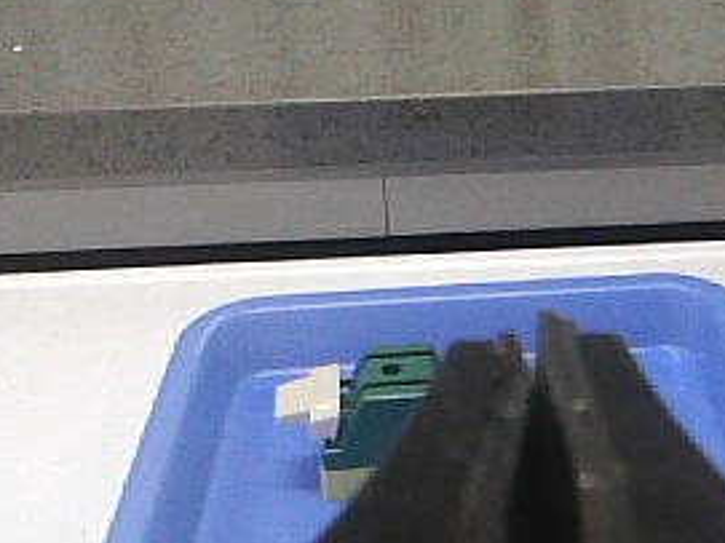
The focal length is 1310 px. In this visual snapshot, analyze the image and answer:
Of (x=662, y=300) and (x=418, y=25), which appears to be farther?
(x=418, y=25)

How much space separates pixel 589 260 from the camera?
2.369ft

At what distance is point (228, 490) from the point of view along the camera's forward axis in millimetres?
564

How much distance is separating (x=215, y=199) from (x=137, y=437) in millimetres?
176

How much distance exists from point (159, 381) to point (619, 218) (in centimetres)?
27.0

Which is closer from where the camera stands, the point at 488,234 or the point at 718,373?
the point at 718,373

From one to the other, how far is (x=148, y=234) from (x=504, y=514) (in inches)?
26.67

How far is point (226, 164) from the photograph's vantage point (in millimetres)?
730

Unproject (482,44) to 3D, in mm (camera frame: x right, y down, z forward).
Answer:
(71, -136, 778)

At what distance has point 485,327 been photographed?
634 millimetres

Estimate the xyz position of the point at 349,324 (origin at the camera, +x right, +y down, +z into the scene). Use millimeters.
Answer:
(-6, 25, 635)

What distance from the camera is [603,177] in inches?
28.62

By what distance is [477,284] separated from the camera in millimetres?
642

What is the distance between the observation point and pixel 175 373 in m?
0.59

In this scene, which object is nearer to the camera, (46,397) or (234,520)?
(234,520)

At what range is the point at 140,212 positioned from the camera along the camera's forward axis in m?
0.75

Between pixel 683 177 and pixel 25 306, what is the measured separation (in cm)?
36.0

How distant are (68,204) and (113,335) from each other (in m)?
0.10

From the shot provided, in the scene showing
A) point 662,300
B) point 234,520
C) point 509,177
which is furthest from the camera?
point 509,177

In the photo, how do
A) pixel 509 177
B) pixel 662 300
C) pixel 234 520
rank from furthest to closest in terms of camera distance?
pixel 509 177, pixel 662 300, pixel 234 520

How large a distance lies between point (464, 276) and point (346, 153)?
3.68 inches

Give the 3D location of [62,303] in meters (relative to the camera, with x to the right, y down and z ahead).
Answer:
(-0.155, 0.015, 0.721)

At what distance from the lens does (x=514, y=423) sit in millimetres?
105
